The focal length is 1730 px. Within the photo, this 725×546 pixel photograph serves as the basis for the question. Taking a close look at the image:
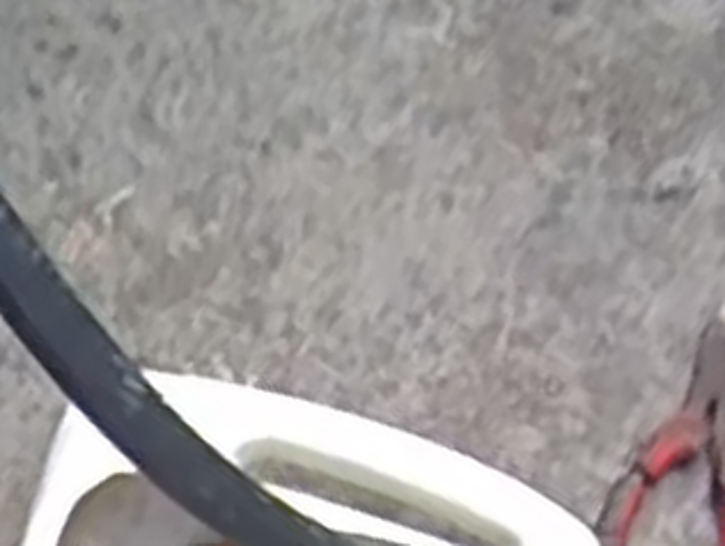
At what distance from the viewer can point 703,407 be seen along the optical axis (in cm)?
79.0

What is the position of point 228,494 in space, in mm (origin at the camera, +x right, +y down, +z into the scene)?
(-43, 70, 546)

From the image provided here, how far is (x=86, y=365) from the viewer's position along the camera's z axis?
51.4cm

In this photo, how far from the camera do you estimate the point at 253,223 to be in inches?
32.85

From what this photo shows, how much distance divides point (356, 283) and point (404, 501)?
135mm

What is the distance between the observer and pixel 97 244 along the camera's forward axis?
0.827 m

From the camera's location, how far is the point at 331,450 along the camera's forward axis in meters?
0.721

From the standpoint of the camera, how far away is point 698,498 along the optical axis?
770mm

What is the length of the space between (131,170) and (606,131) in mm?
236

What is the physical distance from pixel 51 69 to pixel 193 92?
0.252ft

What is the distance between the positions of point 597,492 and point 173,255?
0.228m

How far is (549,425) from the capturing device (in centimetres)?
79.3

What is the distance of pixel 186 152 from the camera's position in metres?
0.854

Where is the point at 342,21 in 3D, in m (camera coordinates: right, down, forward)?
(-0.010, -0.129, 0.891)

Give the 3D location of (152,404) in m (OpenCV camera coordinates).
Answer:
(-0.064, 0.040, 0.528)

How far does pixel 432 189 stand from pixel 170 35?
0.527ft

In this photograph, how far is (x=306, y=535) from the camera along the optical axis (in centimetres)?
56.4

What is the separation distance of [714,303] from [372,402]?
168mm
